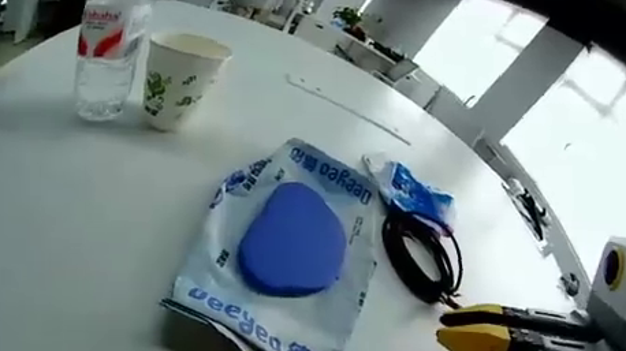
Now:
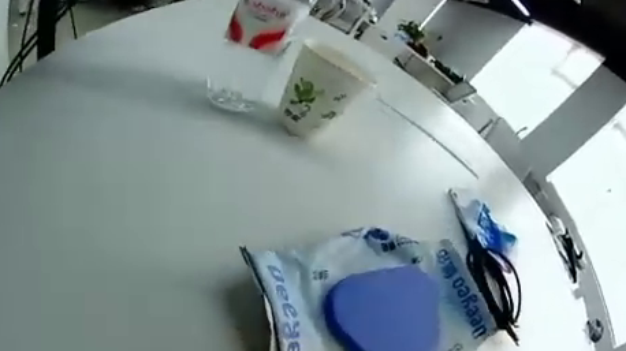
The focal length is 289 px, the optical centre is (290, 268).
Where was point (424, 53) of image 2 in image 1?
[362, 37]
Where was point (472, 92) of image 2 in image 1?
[414, 68]
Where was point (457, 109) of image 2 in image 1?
[397, 87]
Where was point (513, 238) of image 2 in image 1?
[448, 198]
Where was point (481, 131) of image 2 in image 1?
[427, 105]
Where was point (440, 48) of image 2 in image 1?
[381, 31]
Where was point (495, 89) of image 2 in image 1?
[437, 62]
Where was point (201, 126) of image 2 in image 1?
[66, 143]
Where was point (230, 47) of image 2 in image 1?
[82, 61]
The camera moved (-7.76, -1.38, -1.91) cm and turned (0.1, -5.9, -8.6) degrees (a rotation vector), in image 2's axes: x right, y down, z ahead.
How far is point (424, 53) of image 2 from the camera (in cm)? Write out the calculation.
Same point in image 1: (362, 37)
Lens distortion: too large to triangulate
Depth ~ 249.0 cm
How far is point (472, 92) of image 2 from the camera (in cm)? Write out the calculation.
Same point in image 1: (414, 68)
Lens distortion: too large to triangulate
Depth ~ 217.9 cm
